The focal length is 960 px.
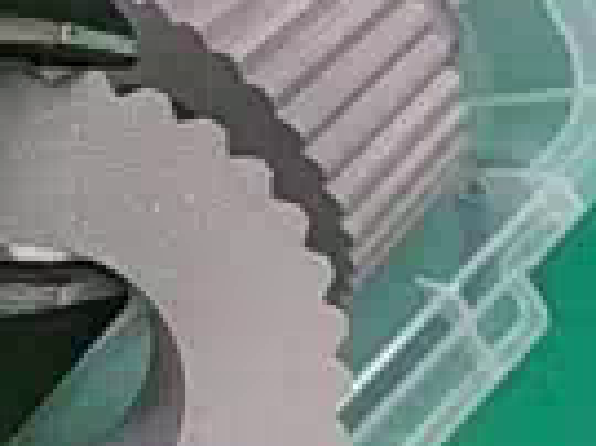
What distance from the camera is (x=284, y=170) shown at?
0.708 feet

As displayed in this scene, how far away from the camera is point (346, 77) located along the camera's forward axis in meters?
0.22

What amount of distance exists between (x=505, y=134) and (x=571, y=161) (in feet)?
0.14

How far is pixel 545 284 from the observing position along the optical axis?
418 millimetres

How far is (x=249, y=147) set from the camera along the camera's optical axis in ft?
0.71

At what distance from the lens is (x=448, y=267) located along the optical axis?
9.50 inches

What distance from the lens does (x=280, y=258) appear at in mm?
165

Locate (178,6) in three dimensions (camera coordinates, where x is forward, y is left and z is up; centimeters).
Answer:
(20.8, 2.4, 4.6)

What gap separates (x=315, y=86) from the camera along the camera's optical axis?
0.21 m

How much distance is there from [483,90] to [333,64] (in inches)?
4.08

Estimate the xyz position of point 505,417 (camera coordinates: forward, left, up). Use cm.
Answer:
(41.0, -9.0, -8.5)

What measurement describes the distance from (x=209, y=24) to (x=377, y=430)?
100 mm

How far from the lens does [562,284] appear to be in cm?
42.1

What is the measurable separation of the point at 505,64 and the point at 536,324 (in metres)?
0.09

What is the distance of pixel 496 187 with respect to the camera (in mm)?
262

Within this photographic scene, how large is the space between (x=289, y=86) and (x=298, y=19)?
17 millimetres

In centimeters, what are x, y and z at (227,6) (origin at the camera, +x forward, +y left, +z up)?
(21.0, 1.4, 4.6)
